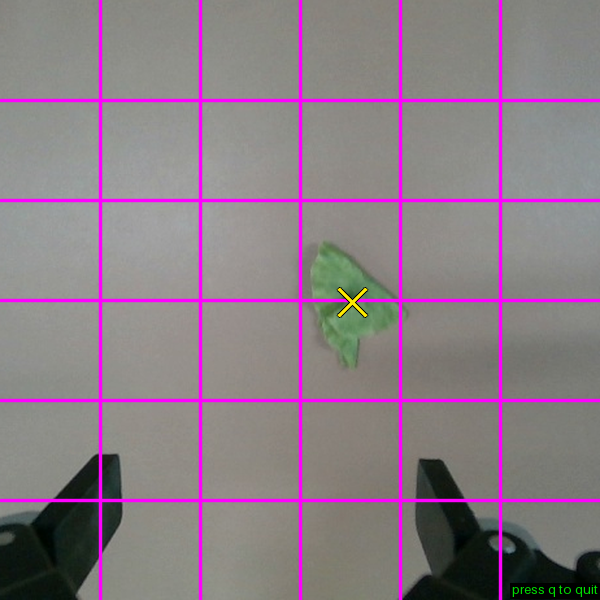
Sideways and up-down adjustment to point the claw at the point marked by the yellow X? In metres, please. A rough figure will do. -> Getting the TCP in line with the point marked by the yellow X takes 0.07 metres to the right and 0.02 metres up.
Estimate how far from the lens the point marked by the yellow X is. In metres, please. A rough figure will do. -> In this image, the depth of the point marked by the yellow X is roughly 0.55 metres.
